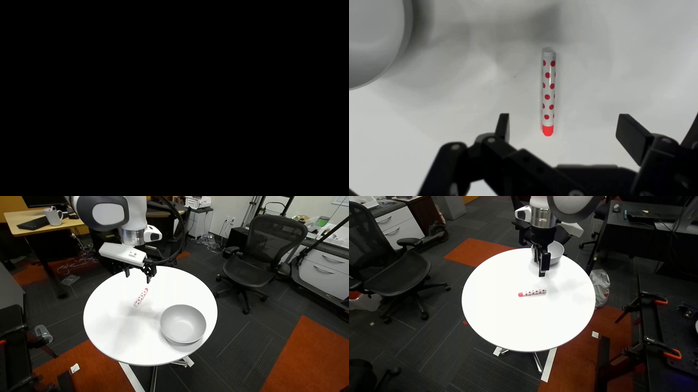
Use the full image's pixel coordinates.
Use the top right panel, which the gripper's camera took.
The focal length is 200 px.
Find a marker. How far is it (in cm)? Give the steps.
Pixel: (548, 91)
Edge pixels: (548, 47), (548, 136)
Size in pixels = 136 − 47 = 89 px
Physical size ≈ 13.4 cm
Distance from the camera = focal length × physical size / size in pixels = 200 × 13.4 / 89 = 30.1 cm
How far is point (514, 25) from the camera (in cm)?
25.6
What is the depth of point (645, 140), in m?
0.12
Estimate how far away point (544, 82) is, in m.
0.28
